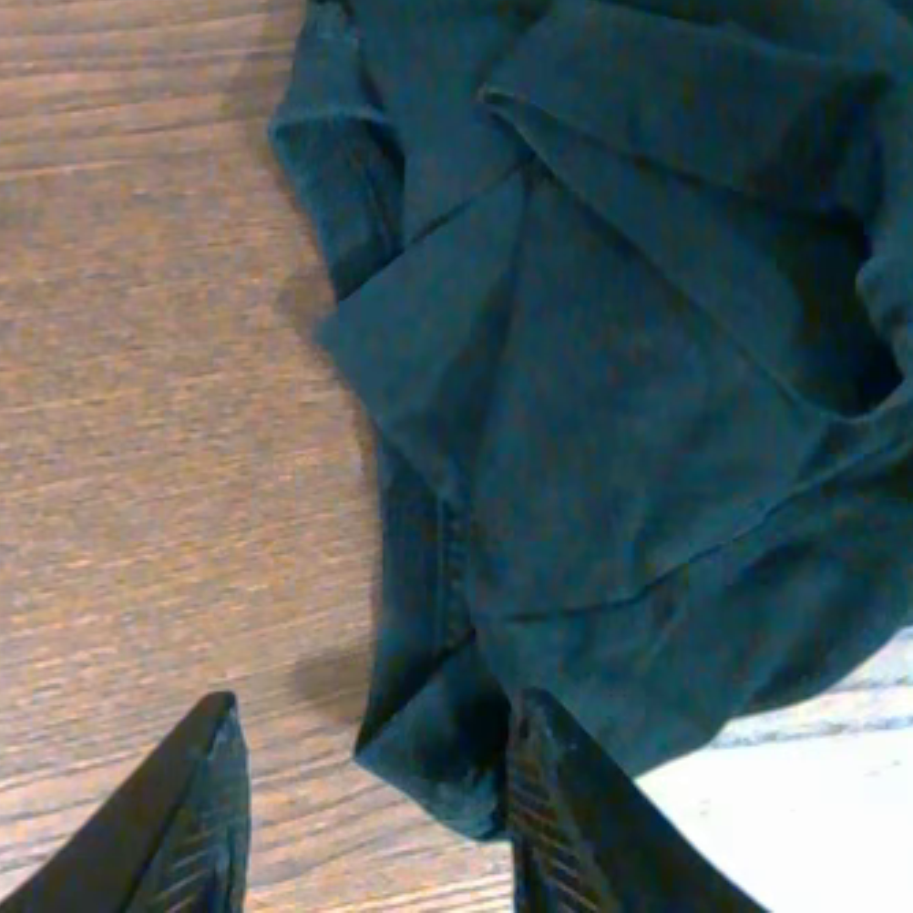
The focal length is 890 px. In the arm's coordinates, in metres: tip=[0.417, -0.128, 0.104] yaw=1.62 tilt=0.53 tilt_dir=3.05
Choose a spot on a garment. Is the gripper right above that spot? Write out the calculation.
Garment: pixel (785, 239)
Where the gripper would land: (339, 601)
Error right in the picture: about 0.102 m
Error up in the picture: about 0.085 m
Picture right, in the arm's axes = (cos(yaw), sin(yaw)) = (cos(1.62), sin(1.62)) = (-0.049, 0.999)
Picture up, in the arm's axes = (-sin(yaw), cos(yaw)) = (-0.999, -0.049)
Move = error right * picture right + error up * picture up = 0.102 * (-0.049, 0.999) + 0.085 * (-0.999, -0.049) = (-0.090, 0.098) m
Goal = tip + move = (0.417, -0.128) + (-0.090, 0.098) = (0.327, -0.030) m
Distance to move = sqrt((-0.090)^2 + 0.098^2) = 0.133 m
Lined up (within 0.02 m)? 0.133 >= 0.02, so no
